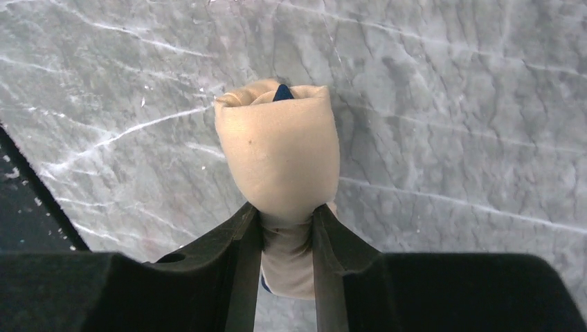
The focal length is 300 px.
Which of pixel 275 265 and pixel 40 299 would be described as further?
pixel 275 265

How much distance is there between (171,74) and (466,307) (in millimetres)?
150

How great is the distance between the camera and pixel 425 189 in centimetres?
16.1

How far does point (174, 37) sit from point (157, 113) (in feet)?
0.133

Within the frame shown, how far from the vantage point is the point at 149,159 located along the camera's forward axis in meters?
0.169

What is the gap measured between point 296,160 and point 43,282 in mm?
84

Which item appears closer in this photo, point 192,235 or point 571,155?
point 571,155

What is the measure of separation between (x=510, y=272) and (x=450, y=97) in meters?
0.122

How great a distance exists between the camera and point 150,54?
0.461 ft

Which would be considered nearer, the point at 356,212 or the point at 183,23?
the point at 183,23

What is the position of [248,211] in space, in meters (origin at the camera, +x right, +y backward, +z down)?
(-0.020, -0.117, 0.018)

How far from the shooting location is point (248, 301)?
0.321ft

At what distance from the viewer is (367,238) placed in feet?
0.595

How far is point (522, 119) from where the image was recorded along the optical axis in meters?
0.138

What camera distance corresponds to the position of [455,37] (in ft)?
0.409

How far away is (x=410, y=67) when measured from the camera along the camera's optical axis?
0.132 metres

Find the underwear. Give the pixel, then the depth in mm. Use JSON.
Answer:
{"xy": [277, 149], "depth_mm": 106}

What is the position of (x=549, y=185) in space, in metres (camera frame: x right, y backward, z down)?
(0.129, -0.153, 0.011)
